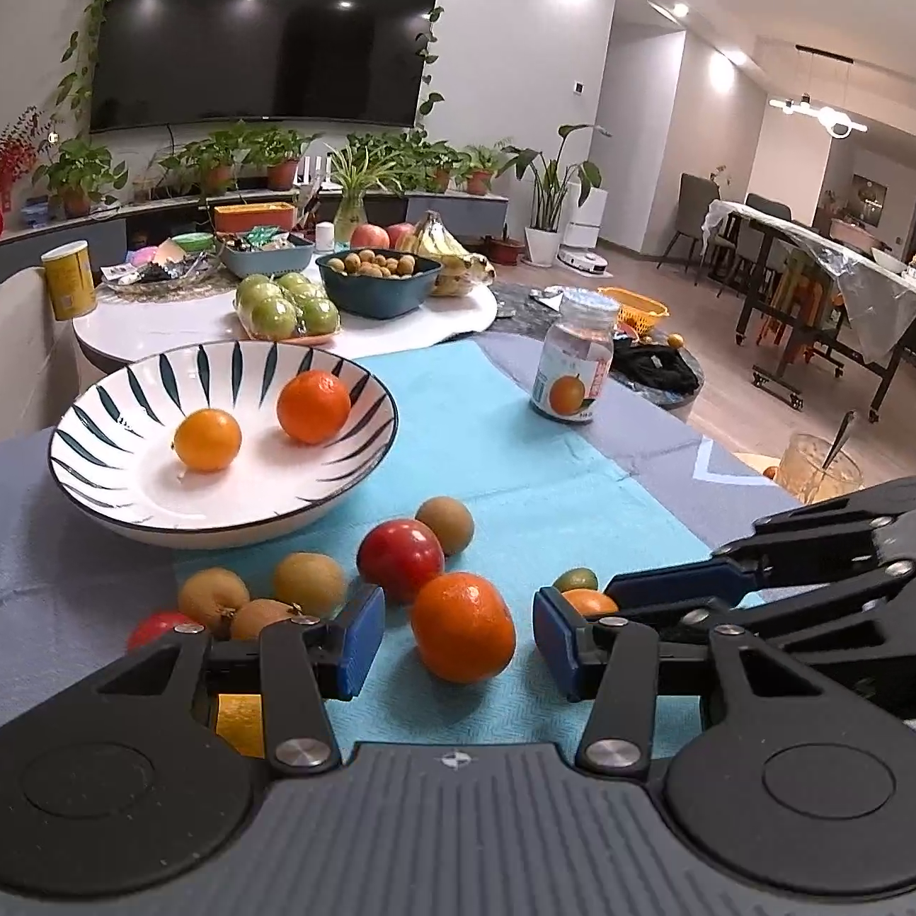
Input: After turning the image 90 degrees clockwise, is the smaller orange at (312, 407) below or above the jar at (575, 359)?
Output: above
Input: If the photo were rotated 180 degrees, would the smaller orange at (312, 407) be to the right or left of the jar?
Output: right
